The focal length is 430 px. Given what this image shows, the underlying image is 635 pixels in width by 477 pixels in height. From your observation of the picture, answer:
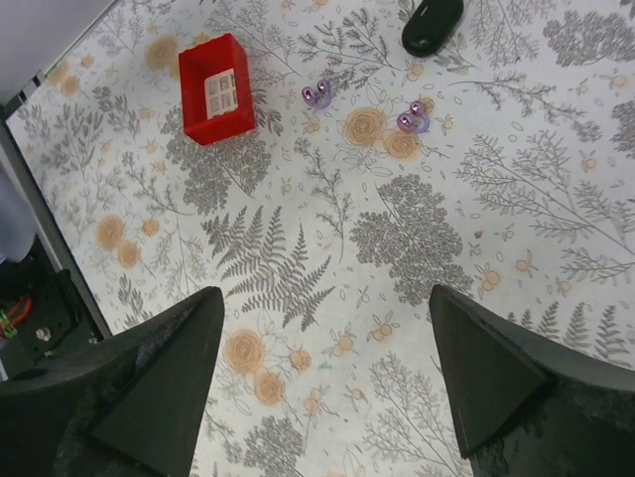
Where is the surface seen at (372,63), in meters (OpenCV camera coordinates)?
(0.053, -0.170, 0.415)

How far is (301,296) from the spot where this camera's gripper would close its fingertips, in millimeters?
244

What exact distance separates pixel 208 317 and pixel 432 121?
313mm

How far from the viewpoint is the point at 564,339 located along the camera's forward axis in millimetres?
313

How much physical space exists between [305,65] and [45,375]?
0.418 m

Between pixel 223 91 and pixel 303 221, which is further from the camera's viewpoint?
pixel 223 91

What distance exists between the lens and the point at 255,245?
0.417 meters

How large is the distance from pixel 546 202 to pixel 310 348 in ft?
0.756

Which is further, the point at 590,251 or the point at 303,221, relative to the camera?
the point at 303,221

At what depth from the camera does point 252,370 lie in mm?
392

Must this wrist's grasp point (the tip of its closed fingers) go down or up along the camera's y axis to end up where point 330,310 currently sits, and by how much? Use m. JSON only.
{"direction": "down", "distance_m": 0.044}

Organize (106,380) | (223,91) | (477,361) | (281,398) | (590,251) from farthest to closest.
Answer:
(223,91), (281,398), (590,251), (477,361), (106,380)

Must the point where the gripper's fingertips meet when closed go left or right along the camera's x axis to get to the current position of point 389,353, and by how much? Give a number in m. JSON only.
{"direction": "right", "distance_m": 0.057}

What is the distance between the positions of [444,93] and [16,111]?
562 mm

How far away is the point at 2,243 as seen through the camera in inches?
5.99

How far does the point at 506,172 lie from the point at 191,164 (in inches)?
12.34

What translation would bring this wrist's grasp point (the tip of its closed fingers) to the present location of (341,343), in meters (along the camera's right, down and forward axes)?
(0.018, 0.070, 0.220)

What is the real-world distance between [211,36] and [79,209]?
25.2cm

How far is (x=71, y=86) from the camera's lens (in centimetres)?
55.8

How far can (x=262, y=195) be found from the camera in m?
0.427

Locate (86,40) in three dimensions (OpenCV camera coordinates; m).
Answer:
(-0.302, -0.259, 0.567)

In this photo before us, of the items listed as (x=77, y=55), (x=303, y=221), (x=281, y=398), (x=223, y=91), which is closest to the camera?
(x=281, y=398)

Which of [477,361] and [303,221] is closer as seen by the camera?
[477,361]

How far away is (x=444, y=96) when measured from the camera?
383 millimetres

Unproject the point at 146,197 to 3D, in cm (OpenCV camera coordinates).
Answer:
(-18.8, -4.5, 47.7)

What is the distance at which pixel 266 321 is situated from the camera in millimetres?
397

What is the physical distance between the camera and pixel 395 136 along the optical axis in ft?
1.285
